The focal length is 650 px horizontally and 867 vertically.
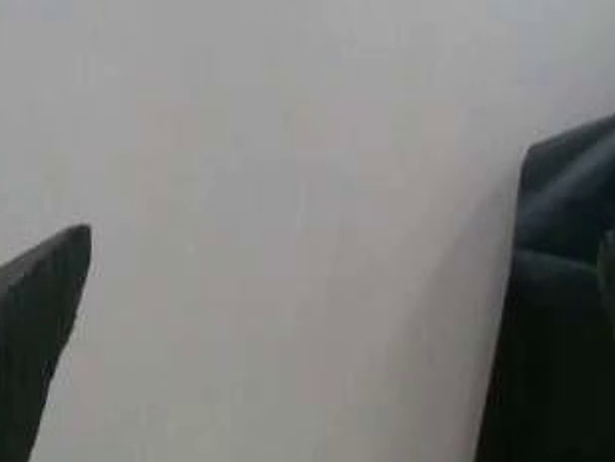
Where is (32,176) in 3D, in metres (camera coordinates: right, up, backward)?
(-0.185, 0.027, -0.430)

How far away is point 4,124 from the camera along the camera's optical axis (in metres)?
0.426

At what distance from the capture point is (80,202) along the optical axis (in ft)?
1.418

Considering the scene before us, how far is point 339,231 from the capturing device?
0.434 meters

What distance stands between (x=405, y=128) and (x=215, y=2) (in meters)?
0.137

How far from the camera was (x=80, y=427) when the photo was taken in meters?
0.450

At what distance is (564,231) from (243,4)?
0.737ft

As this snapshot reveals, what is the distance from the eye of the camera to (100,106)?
425 millimetres

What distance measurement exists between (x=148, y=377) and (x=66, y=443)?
7.0 cm

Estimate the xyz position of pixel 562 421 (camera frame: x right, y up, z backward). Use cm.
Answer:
(15.6, -8.7, -39.8)

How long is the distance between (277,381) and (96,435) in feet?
0.433

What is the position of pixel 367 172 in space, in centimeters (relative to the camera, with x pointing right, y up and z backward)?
(3.9, 2.9, -43.0)

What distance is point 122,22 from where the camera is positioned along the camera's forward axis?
16.48 inches

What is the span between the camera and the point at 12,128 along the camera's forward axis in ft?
1.399

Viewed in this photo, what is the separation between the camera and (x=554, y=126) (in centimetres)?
42.5

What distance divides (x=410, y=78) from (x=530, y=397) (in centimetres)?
16.7

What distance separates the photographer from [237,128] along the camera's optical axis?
42.6cm

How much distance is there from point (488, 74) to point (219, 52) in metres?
0.174
